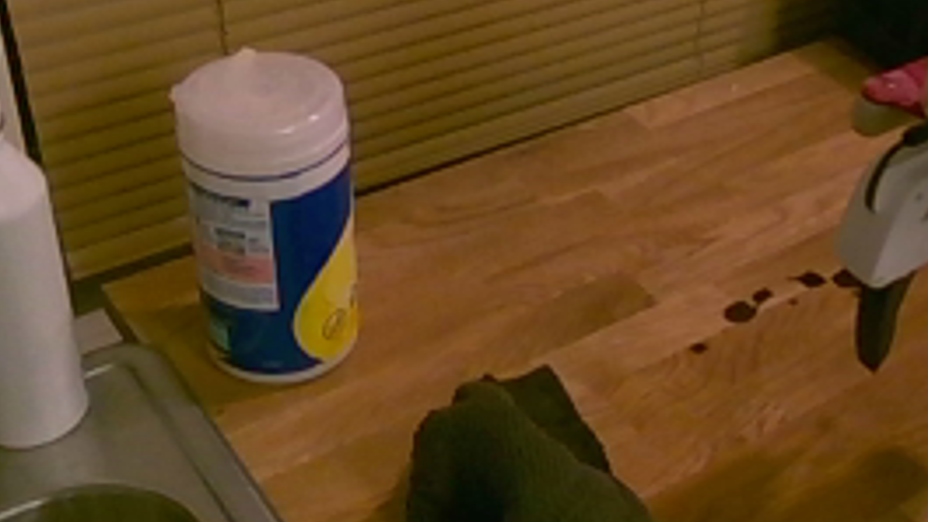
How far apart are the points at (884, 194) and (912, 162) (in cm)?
2.3
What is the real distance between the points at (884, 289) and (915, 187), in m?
0.10
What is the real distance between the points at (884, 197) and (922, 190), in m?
0.02
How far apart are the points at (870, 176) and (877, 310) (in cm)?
11.6
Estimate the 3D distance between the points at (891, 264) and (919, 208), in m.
0.04
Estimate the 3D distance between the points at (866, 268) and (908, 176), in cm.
6.0
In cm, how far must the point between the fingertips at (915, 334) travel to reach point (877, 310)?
7.4
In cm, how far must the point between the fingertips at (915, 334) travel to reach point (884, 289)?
9.0
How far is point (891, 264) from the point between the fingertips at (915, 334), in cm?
14.6
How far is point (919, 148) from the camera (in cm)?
75.4
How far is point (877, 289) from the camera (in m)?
0.84
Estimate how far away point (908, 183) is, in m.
0.75
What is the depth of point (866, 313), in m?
0.86
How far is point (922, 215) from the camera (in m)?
0.77
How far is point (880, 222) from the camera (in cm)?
76.6
